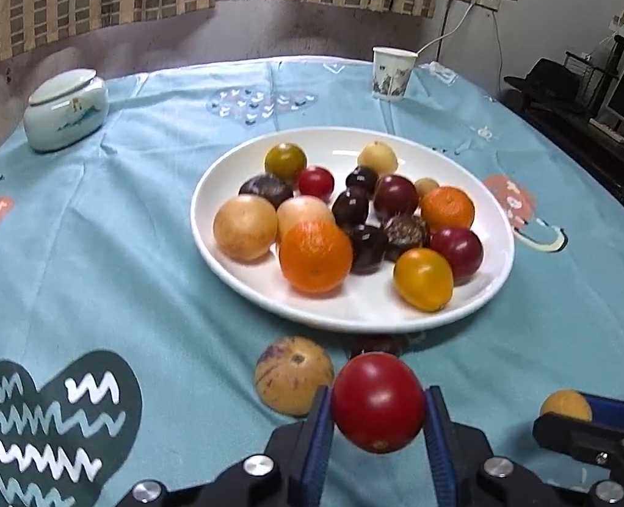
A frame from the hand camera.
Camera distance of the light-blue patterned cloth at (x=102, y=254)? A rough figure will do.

0.28 m.

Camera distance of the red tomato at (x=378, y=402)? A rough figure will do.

0.10 m.

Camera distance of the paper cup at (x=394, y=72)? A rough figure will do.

0.54 m.

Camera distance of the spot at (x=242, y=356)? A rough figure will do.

0.22 m.

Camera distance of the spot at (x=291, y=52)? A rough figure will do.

1.11 m.

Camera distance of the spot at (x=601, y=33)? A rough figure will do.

1.04 m.

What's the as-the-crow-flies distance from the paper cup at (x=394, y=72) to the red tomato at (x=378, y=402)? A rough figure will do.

0.56 m.

